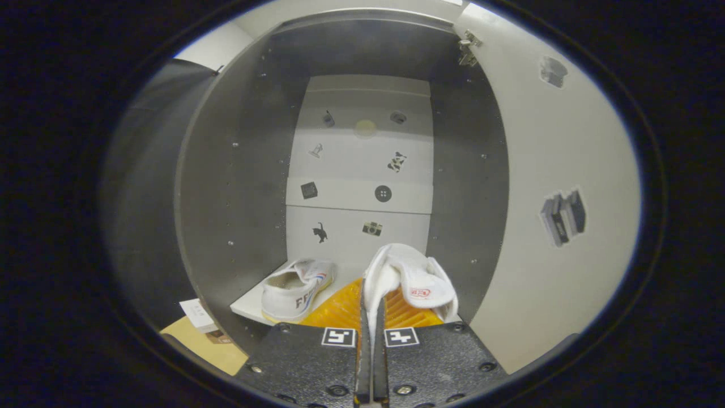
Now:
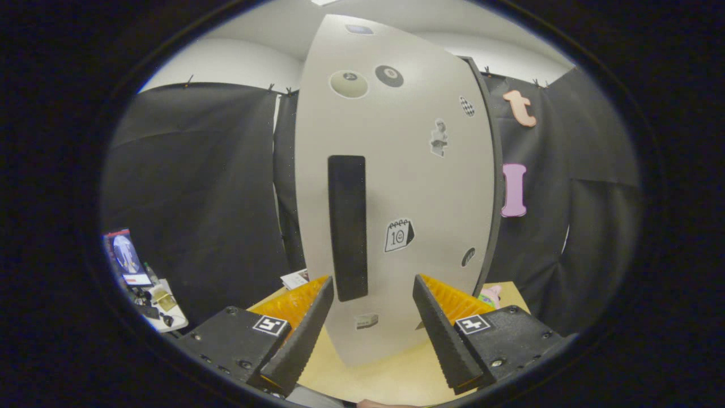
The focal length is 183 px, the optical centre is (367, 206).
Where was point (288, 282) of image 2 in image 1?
[188, 311]
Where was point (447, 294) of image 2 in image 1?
moved
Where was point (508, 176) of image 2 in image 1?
hidden
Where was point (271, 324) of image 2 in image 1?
on the gripper
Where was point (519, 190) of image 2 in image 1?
hidden
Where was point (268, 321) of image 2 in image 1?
on the gripper
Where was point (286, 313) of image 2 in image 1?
on the gripper
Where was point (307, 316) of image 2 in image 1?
on the gripper
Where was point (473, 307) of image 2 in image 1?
on the gripper
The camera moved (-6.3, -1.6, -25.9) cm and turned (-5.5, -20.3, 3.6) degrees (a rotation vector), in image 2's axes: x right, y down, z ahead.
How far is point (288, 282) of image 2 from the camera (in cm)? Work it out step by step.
In image 1: (188, 311)
Lens distortion: too large to triangulate
Depth ≈ 66.5 cm
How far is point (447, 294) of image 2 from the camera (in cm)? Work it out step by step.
In image 1: it moved, so can't triangulate
Depth ≈ 10.6 cm
